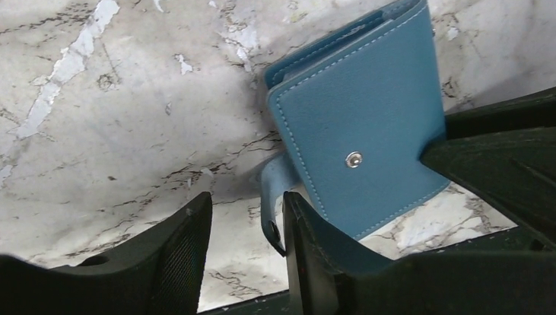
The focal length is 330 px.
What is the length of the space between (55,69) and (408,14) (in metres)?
0.134

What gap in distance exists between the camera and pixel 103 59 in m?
0.118

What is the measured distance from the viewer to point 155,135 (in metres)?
0.138

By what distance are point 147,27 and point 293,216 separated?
0.282 feet

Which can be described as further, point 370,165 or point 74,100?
point 370,165

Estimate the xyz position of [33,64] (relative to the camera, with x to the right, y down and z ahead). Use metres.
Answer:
(-0.087, -0.033, 0.112)

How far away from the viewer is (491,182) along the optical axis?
151 millimetres

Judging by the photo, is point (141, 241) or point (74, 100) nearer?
point (141, 241)

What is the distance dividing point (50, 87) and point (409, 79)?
142 mm

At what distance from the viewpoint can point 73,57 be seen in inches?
4.51

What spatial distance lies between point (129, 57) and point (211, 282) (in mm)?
131

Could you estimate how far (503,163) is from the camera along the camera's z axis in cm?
14.4

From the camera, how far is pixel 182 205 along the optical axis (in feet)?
0.520

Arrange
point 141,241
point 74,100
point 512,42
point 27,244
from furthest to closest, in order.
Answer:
point 512,42 → point 27,244 → point 74,100 → point 141,241

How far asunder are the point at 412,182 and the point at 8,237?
193mm

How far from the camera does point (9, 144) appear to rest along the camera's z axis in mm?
121

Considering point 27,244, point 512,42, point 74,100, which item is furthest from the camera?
point 512,42

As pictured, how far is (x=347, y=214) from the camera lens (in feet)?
0.554

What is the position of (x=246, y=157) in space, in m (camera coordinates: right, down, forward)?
(-0.015, 0.000, 0.157)

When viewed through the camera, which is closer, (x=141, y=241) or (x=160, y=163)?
(x=141, y=241)

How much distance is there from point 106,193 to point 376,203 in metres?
0.131

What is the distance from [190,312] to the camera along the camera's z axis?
0.328ft

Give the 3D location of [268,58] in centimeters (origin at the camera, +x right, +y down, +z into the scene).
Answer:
(-0.4, -4.1, 13.8)
